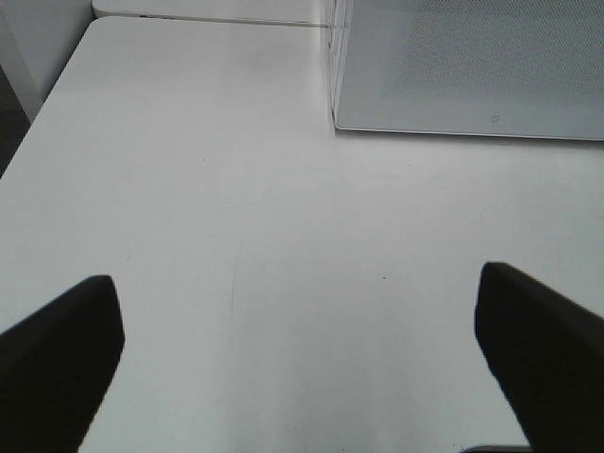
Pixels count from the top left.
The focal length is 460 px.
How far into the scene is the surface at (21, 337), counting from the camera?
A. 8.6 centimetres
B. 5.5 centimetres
A. 8.6 centimetres
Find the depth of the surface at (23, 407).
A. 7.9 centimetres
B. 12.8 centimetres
A. 7.9 centimetres
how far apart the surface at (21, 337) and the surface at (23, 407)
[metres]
0.013 metres
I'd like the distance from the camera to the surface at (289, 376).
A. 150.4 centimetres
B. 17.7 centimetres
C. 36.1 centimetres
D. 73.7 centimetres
C. 36.1 centimetres
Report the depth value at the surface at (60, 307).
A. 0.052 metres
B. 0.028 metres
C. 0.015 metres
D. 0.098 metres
D. 0.098 metres
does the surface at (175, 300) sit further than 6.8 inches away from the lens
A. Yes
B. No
A. Yes
